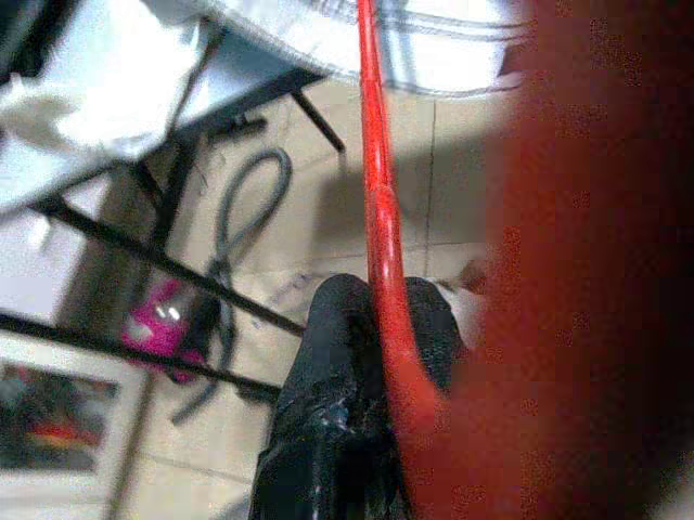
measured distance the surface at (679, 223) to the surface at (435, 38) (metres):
0.174
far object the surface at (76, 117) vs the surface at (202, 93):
surface at (76, 117)
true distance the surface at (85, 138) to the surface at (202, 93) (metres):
0.135
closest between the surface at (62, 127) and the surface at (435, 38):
surface at (435, 38)
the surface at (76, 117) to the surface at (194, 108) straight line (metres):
0.134
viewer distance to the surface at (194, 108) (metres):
0.303
